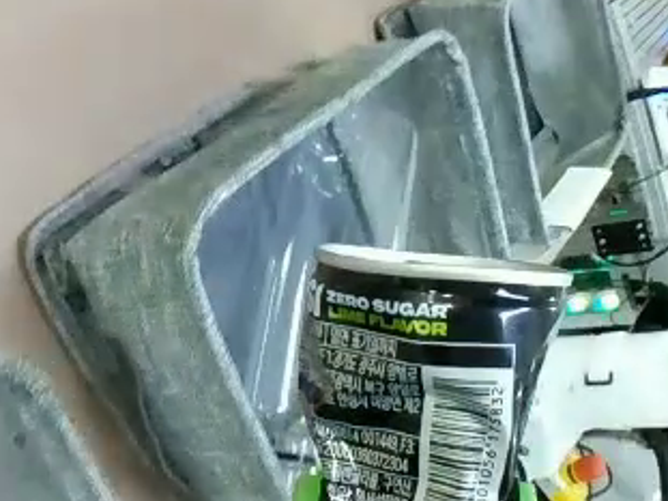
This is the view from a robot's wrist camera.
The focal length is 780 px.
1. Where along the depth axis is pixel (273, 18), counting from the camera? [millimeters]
It's roughly 525 mm from the lens.
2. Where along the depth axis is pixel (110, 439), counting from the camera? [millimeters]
It's roughly 390 mm from the lens.
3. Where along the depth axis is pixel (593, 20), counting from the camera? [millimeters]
It's roughly 779 mm from the lens.
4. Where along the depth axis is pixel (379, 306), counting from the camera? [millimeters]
It's roughly 130 mm from the lens.
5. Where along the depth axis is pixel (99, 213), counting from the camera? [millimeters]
It's roughly 358 mm from the lens.
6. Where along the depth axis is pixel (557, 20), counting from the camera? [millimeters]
It's roughly 796 mm from the lens.
